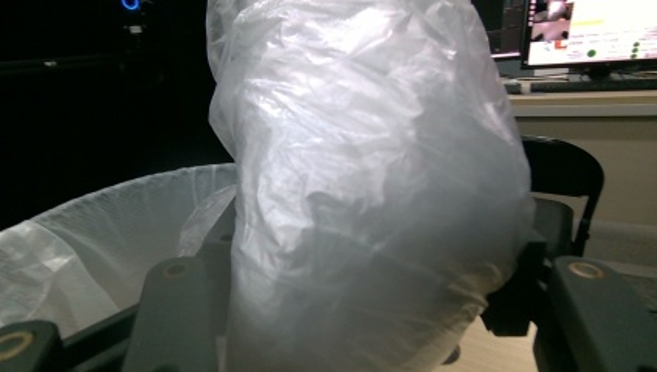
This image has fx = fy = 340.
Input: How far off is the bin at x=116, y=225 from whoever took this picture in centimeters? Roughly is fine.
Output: 31 centimetres
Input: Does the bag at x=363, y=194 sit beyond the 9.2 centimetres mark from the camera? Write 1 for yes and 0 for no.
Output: 0
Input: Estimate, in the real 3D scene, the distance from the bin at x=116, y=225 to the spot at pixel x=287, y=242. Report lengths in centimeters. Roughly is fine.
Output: 31 centimetres
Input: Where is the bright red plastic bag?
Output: The large plastic bag in the middle is whitish and translucent, not bright red.
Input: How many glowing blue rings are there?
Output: There is one glowing blue ring, at the top left.
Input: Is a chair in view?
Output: Yes, at the right.
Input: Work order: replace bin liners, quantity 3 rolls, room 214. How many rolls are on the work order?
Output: The work order lists 3 rolls.
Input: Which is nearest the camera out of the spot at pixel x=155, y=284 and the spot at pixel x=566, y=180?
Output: the spot at pixel x=155, y=284
